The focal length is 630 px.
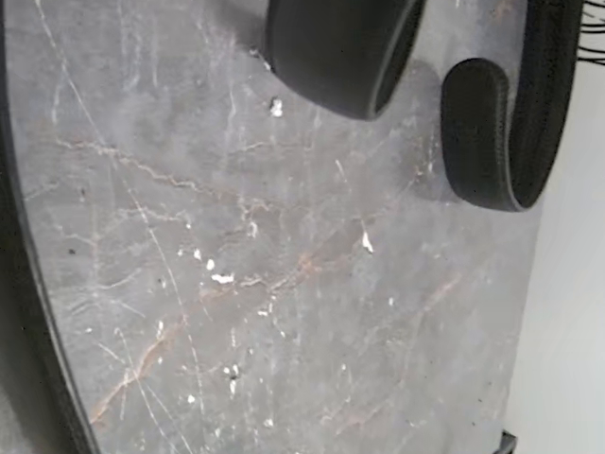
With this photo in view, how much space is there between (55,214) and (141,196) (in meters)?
0.033

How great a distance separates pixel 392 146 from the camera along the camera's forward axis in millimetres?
342

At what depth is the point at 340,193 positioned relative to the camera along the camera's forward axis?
0.300m

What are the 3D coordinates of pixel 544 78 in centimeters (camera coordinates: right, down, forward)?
(16.1, -10.0, 52.2)

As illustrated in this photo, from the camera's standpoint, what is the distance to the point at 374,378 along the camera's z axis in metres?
0.379

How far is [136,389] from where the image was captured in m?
0.195

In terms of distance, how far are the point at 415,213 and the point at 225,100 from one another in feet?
0.647

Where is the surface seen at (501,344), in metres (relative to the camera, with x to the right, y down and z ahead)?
(0.159, 0.095, 0.631)

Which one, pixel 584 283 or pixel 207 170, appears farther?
pixel 584 283

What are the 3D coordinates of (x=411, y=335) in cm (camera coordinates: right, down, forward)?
(5.9, 6.1, 42.1)

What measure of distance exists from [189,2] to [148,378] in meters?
0.111

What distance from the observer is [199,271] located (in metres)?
0.215

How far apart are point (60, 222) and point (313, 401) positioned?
0.190 meters

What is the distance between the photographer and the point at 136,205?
0.590 ft

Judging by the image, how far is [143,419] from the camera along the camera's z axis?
7.93 inches

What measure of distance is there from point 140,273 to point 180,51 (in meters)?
0.064

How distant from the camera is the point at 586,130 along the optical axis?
73.1cm

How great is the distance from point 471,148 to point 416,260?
0.222ft

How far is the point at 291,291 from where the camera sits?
27.7 cm
